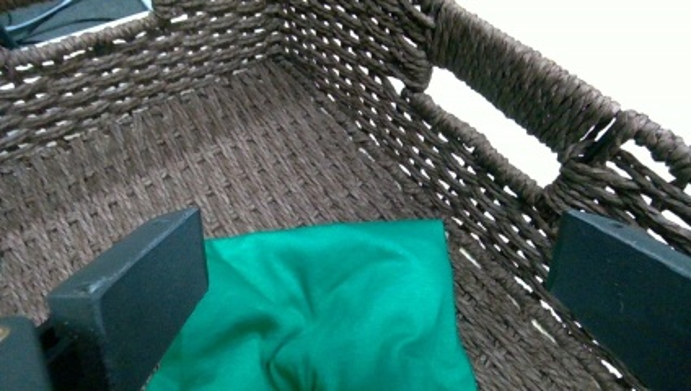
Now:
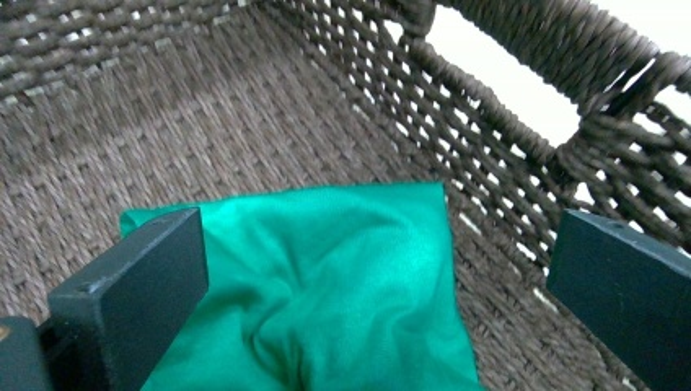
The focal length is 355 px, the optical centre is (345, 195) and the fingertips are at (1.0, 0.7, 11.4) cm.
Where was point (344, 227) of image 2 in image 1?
[353, 261]
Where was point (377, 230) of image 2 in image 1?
[383, 264]
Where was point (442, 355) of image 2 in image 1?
[446, 382]
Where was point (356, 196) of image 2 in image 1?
[363, 232]
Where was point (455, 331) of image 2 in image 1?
[457, 360]
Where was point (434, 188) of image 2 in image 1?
[435, 224]
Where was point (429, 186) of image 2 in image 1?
[430, 223]
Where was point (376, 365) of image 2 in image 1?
[384, 387]
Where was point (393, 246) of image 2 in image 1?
[398, 278]
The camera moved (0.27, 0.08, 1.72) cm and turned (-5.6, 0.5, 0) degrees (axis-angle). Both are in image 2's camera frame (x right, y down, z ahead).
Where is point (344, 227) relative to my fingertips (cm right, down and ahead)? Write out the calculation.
Match in image 1: (353, 261)
Lens distortion: small
Without the rotation = (353, 261) rotated by (5.6, -0.5, 0) degrees = (350, 226)
Disparity in x = 350 - 344 = 6 px, too small to triangulate
Estimated depth ≈ 14.9 cm
Right of the camera = (x - centre x) × depth / focal length = (344 - 345) × 14.9 / 355 = 0.0 cm
Down from the camera = (y - centre y) × depth / focal length = (227 - 195) × 14.9 / 355 = 1.3 cm
Offset = (right, down, depth) - fingertips = (0.0, 1.3, 14.9) - (1.0, 0.7, 11.4) = (-1.0, 0.6, 3.5) cm
Would closing now pinch that exact spot? no
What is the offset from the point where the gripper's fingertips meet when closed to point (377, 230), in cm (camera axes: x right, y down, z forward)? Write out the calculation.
Match in image 1: (383, 264)
Lens distortion: small
Without the rotation = (383, 264) rotated by (5.6, -0.5, 0) degrees = (379, 229)
Disparity in x = 379 - 377 = 2 px, too small to triangulate
Estimated depth ≈ 14.5 cm
Right of the camera = (x - centre x) × depth / focal length = (377 - 345) × 14.5 / 355 = 1.3 cm
Down from the camera = (y - centre y) × depth / focal length = (230 - 195) × 14.5 / 355 = 1.4 cm
Offset = (right, down, depth) - fingertips = (1.3, 1.4, 14.5) - (1.0, 0.7, 11.4) = (0.3, 0.7, 3.1) cm
Would closing now pinch that exact spot? no
